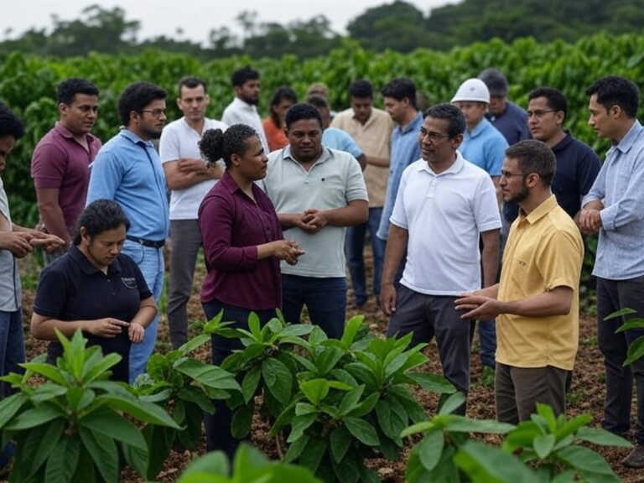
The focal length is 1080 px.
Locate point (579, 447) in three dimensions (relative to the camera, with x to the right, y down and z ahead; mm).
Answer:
(868, 695, 3645)

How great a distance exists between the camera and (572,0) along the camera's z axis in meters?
41.5

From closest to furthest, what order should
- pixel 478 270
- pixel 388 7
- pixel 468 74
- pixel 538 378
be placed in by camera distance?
pixel 538 378 → pixel 478 270 → pixel 468 74 → pixel 388 7

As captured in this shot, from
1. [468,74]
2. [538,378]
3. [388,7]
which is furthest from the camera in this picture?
[388,7]

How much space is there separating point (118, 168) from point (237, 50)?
33.8 meters

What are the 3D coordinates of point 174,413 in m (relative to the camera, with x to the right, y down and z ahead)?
(-0.65, 0.76, 4.77)

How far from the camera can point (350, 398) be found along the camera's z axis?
443 cm

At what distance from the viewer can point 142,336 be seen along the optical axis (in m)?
5.30

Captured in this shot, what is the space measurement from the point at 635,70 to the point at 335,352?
810 centimetres

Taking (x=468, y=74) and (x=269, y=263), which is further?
(x=468, y=74)

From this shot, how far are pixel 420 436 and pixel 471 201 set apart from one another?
1.44 meters

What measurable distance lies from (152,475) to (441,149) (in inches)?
94.6

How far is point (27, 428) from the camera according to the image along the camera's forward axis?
3945 millimetres

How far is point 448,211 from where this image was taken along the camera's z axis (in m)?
5.95

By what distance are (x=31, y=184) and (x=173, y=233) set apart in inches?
193

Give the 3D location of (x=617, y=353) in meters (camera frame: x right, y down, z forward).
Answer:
(1.69, 0.64, 6.17)

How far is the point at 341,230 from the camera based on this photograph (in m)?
6.58

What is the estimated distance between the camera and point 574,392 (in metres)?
7.46

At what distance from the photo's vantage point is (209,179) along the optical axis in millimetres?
7637

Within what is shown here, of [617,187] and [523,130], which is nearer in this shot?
[617,187]

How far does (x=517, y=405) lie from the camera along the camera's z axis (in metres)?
5.16

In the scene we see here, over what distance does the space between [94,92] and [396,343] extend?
10.4 ft

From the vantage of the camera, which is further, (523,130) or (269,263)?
(523,130)
